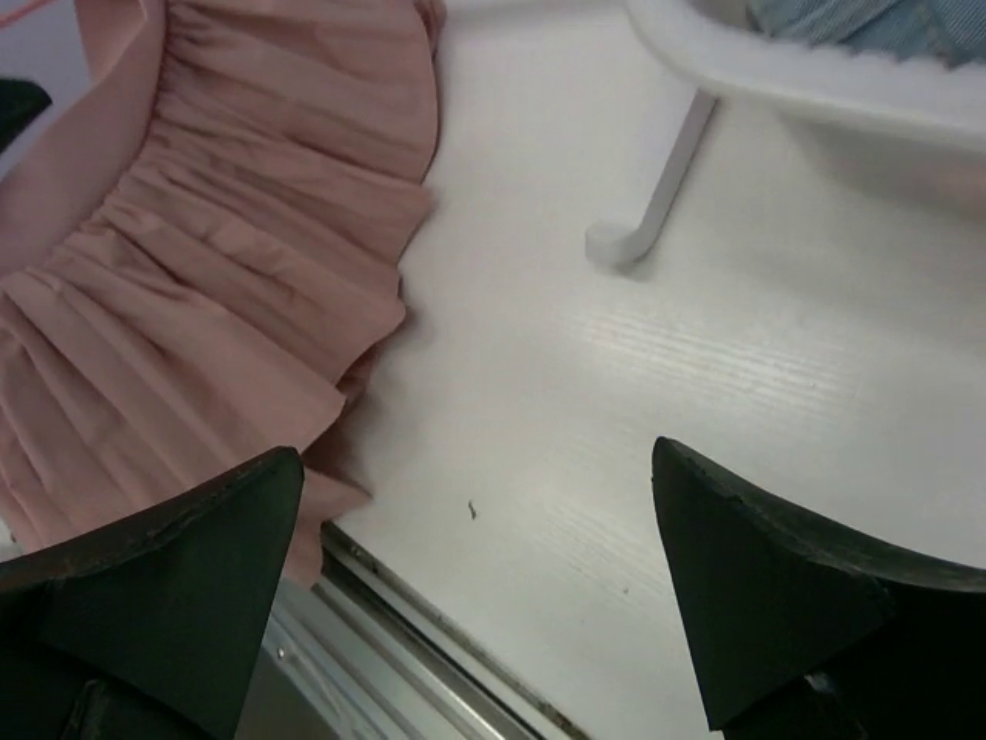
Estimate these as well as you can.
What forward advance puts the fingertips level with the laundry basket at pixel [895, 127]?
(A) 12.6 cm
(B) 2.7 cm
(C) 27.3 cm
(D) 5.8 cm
D
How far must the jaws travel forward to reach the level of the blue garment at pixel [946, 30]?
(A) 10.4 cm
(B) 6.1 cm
A
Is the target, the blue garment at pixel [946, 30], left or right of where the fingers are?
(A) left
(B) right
B
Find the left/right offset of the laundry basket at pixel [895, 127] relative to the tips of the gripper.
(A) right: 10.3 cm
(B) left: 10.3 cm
A
